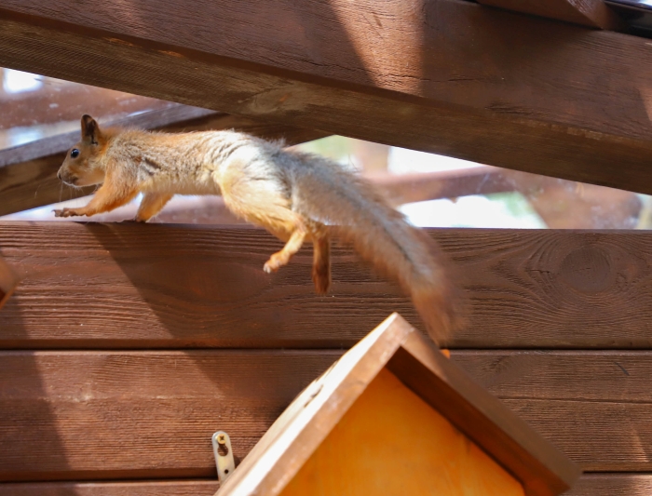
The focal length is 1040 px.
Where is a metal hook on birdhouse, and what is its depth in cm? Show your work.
Position in the image: (223, 455)
Opposite edges: (220, 431), (225, 479)
Size in the image = sqrt((225 - 220)^2 + (479 - 431)^2) = 48 px
Real size: about 4.5 cm
Depth = focal length * real size / size in the image = 1040 * 4.5 / 48 = 97.5 cm
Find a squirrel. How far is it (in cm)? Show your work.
Position in the image: (264, 201)
Opposite edges: (82, 140), (442, 265)
Size in the image = sqrt((442 - 82)^2 + (265 - 140)^2) = 381 px
Real size: about 36.1 cm
Depth = focal length * real size / size in the image = 1040 * 36.1 / 381 = 98.5 cm
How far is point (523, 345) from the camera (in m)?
1.030
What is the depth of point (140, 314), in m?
0.980
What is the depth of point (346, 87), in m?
0.937
